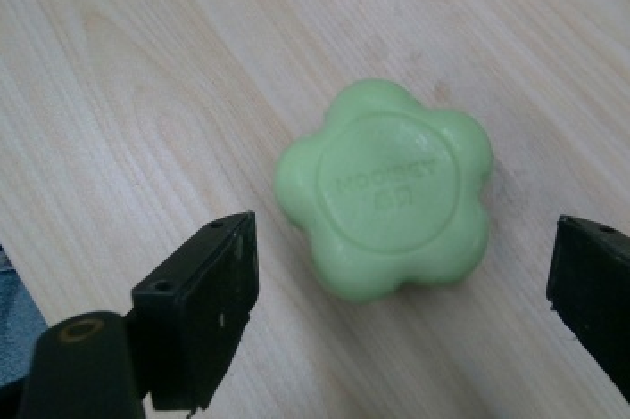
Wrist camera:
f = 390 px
To fit around the green soap at (381, 179), the fingers should spread 5.7 cm.
